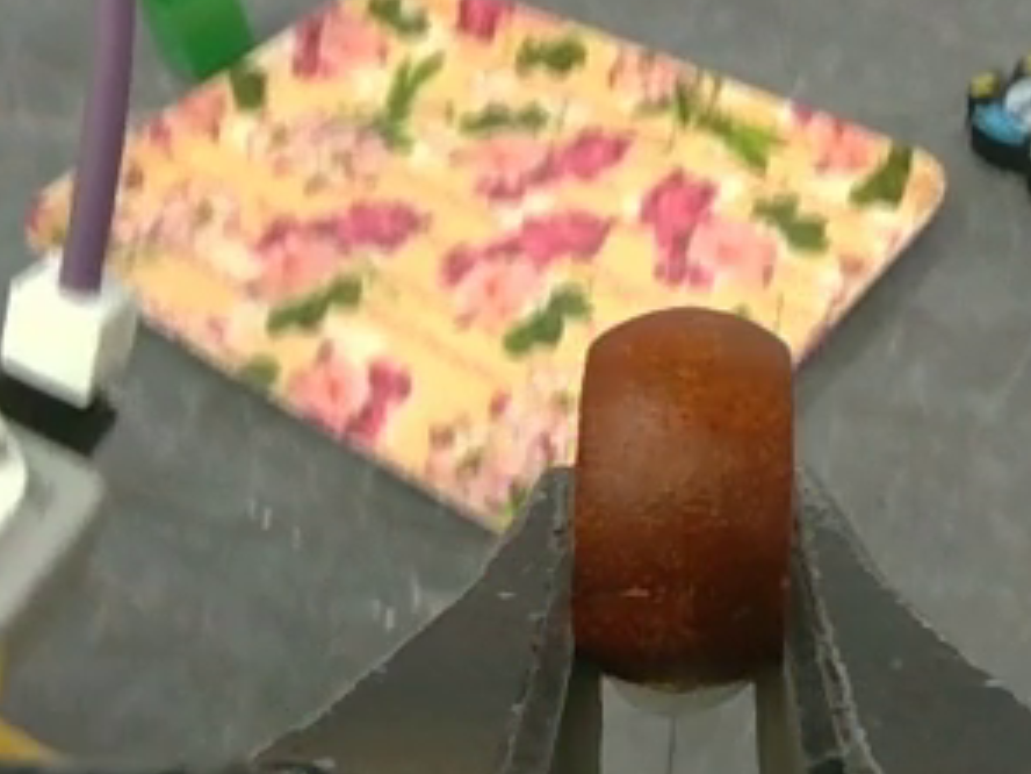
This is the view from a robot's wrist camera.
[request] The brown knob located at (680, 423) to the flowered board located at (464, 179), how far? Tell me briefly.
[reply] roughly 49.3 cm
[request] Sanity check: how long is the brown knob located at (680, 423) really? Answer in a sentence.
[reply] I make the brown knob located at (680, 423) about 2.5 cm.
[request] The brown knob located at (680, 423) width? Answer in a sentence.
[reply] My estimate is 1.4 cm.
[request] Which of the flowered board located at (464, 179) and the brown knob located at (680, 423) is at the front, depth-wise? Answer in a sentence.
[reply] That would be the brown knob.
